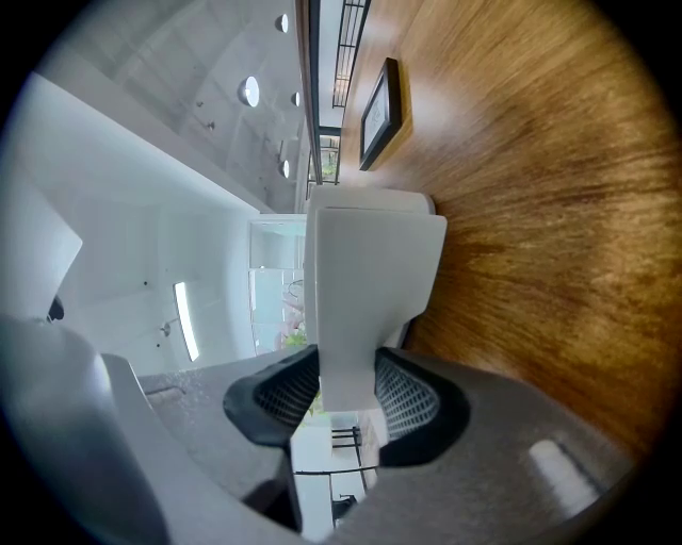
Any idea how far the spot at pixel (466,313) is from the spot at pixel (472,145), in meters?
Approximately 0.096 m.

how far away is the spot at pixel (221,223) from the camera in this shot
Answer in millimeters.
Approximately 2714 mm.

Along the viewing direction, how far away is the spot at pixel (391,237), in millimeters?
Approximately 83 mm.

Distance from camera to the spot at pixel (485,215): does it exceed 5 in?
No.

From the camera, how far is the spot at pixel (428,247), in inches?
Approximately 3.4 in.

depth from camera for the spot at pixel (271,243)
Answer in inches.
Approximately 128.3 in.

